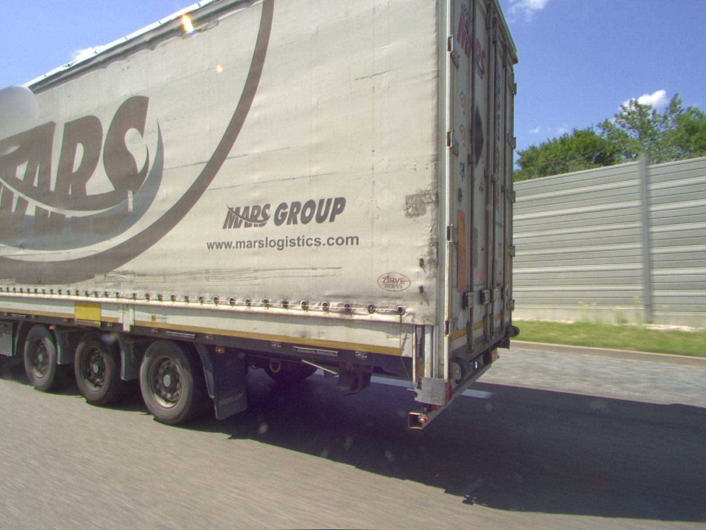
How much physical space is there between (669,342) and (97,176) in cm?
1029

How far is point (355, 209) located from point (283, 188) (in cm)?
73

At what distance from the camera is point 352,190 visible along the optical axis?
324 cm

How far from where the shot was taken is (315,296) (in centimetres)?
338

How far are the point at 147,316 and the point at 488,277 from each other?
341 cm

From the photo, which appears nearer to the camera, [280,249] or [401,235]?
[401,235]

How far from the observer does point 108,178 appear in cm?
472

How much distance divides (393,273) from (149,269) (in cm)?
270

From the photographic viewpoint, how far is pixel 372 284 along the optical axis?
315cm

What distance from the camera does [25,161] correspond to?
566 centimetres

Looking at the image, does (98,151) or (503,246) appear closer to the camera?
(503,246)

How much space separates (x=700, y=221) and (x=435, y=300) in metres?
10.7

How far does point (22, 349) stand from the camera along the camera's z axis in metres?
5.78

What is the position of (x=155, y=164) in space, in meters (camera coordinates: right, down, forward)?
(-2.00, -0.97, 4.30)

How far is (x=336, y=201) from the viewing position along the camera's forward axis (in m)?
3.27

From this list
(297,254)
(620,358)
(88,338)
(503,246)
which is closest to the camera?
(503,246)

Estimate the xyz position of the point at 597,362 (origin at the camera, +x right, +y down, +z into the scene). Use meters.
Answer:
(4.13, 1.59, 7.58)

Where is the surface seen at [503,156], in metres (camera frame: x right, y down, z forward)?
(0.98, -0.69, 2.93)

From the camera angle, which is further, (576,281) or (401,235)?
(576,281)

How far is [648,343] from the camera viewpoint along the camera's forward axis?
28.1ft

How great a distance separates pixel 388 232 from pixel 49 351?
509cm

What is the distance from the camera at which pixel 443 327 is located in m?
2.89

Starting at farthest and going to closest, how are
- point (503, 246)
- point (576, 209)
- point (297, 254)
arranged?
point (576, 209) → point (297, 254) → point (503, 246)
